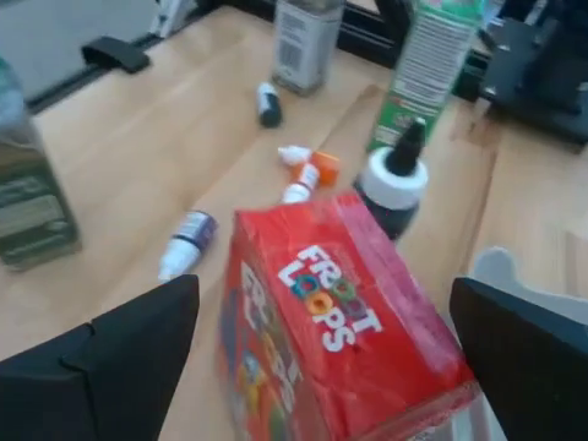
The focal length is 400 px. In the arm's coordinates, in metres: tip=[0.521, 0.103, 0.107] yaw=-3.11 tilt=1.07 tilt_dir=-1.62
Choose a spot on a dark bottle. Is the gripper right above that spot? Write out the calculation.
Dark bottle: pixel (391, 183)
Spot straight below the gripper: (333, 290)
Offset right in the picture ≈ 0.034 m
Offset up in the picture ≈ 0.070 m
Picture right, in the arm's axes = (cos(yaw), sin(yaw)) = (cos(-3.11), sin(-3.11)) = (-1.000, -0.032)
Picture up, in the arm's axes = (-sin(yaw), cos(yaw)) = (0.032, -1.000)
Move = offset right × picture right + offset up × picture up = 0.034 × (-1.000, -0.032) + 0.070 × (0.032, -1.000) = (-0.032, -0.071) m
Target = tip + move = (0.521, 0.103) + (-0.032, -0.071) = (0.489, 0.032) m
Distance to move = √((-0.032)² + (-0.071)²) = 0.078 m
Lined up (within 0.02 m)? 0.078 ≥ 0.02, so no
